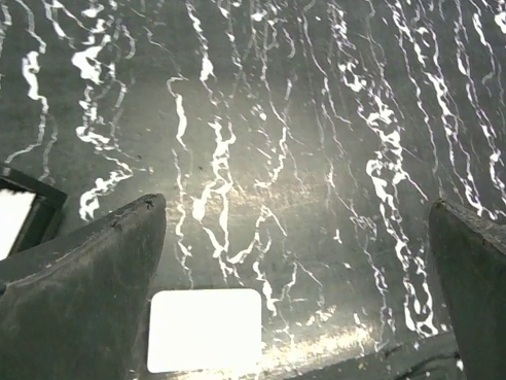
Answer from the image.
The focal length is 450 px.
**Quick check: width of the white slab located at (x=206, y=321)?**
6.9 cm

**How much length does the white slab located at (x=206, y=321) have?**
10.4 cm

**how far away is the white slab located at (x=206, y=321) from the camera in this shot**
42.0 cm

